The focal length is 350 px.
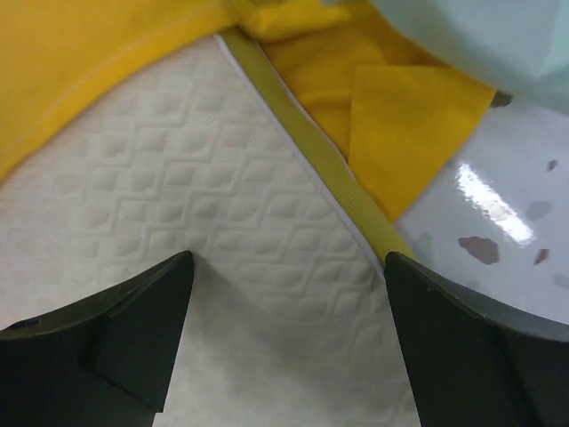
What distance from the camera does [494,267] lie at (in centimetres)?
17.5

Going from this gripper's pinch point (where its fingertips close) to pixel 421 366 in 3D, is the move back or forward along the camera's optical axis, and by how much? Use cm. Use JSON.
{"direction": "back", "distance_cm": 4.0}

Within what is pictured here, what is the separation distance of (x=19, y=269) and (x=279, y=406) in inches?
5.25

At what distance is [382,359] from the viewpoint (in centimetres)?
14.5

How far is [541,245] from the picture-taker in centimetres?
16.7

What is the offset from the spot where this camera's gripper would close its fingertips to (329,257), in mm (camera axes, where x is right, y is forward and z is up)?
(17, -9, 2)

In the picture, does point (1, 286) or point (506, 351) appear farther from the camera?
point (1, 286)

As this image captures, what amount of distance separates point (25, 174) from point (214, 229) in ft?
0.286

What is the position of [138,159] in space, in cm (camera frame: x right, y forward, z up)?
(-6.3, 14.3, 2.4)

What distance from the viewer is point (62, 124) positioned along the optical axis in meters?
0.141

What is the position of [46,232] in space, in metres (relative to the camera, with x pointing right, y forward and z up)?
(-0.109, 0.154, -0.006)

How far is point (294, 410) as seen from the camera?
0.503 ft

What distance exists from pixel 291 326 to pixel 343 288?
28mm

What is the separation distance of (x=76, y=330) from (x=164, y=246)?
0.261 feet

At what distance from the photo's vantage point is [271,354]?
15.1 cm

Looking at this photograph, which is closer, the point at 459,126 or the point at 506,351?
the point at 506,351

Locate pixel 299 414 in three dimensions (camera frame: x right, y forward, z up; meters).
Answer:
(0.003, 0.153, -0.086)

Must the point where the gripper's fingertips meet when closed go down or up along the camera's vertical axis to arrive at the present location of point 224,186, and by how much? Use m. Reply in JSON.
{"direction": "up", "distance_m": 0.031}

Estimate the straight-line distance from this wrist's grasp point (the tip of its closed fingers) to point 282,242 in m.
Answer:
0.012

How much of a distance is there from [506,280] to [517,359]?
13.1 cm

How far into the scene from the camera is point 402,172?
0.161 m

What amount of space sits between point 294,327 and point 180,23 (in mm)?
128

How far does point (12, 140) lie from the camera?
0.467 ft

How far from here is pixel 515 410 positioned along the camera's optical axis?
0.220 ft

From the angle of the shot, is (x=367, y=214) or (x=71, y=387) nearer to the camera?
(x=71, y=387)
